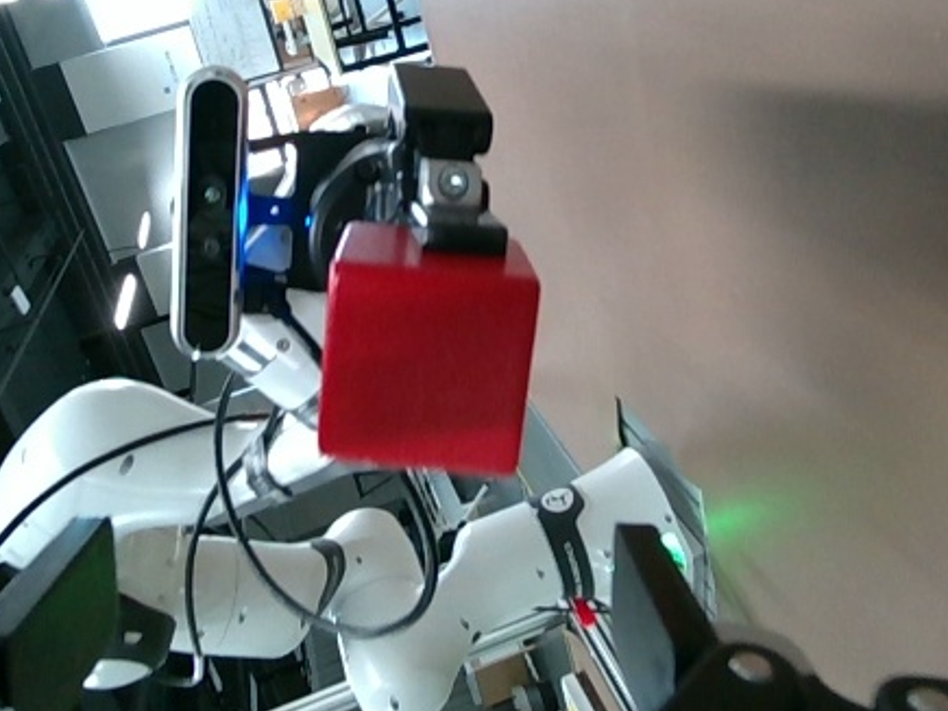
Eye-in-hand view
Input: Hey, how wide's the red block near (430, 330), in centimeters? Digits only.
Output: 6.3
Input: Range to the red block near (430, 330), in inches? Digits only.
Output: 10.1
